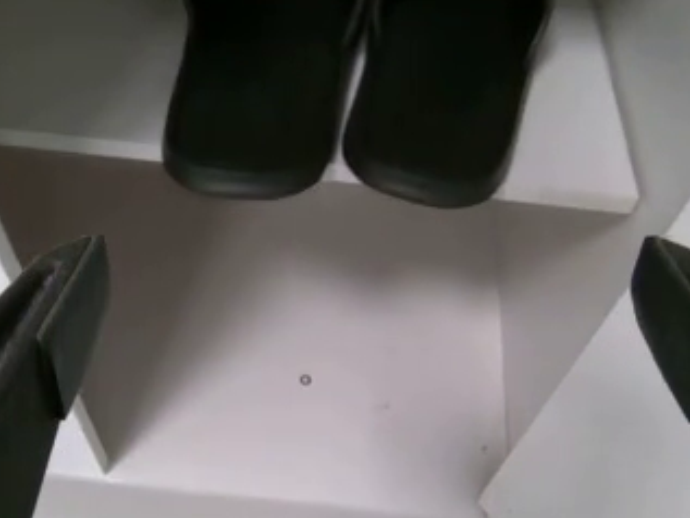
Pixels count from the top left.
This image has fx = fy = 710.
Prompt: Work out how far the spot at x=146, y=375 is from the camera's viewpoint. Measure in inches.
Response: Around 20.0 in

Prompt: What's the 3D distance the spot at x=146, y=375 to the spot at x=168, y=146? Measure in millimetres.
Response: Around 252 mm

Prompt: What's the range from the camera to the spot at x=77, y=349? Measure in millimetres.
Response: Around 109 mm

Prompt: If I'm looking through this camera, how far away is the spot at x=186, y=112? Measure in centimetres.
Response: Around 31.1 cm

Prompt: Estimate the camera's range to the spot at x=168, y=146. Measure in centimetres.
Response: Around 30.4 cm

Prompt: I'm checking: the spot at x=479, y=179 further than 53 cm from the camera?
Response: No

